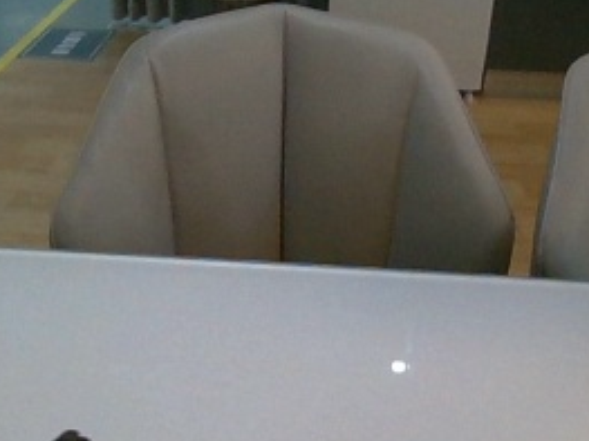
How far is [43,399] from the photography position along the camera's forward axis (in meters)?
0.682

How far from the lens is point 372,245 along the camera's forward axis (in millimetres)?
988

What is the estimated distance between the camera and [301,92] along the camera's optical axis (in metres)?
0.959

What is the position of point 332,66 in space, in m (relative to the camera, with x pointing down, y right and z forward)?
(-0.161, 0.040, 0.951)

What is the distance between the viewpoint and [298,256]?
3.291ft

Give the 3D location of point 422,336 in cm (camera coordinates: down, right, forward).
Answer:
(10.2, 11.1, 77.2)

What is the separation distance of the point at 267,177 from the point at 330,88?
11.7 cm

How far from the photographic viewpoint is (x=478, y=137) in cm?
95.0

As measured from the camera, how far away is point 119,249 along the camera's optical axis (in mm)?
927

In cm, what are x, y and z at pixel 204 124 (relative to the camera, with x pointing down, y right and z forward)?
(-10.1, -9.4, 95.6)

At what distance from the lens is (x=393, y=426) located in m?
0.660

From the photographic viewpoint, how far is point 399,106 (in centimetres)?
94.6

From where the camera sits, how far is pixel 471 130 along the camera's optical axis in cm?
94.1
